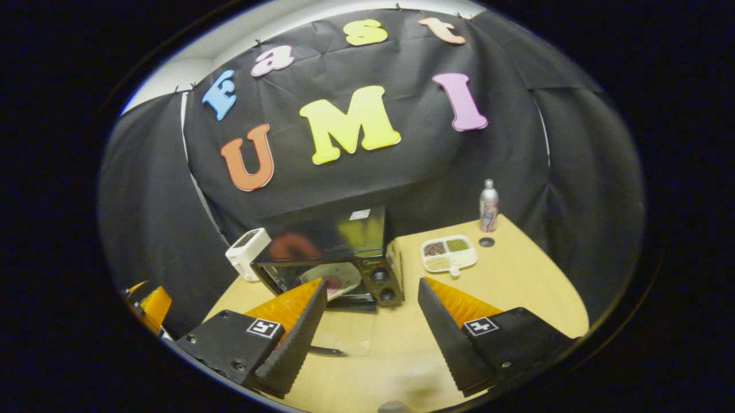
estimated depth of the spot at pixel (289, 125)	627 millimetres.
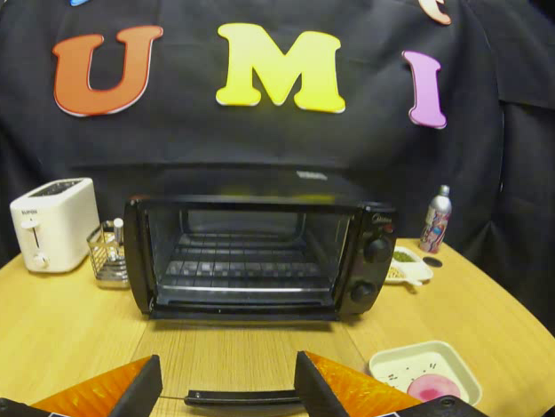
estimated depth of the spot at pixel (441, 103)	727 millimetres.
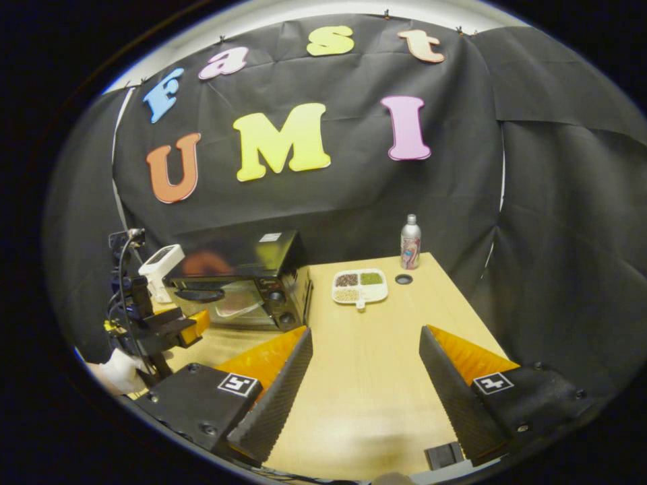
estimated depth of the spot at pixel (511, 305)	632 millimetres.
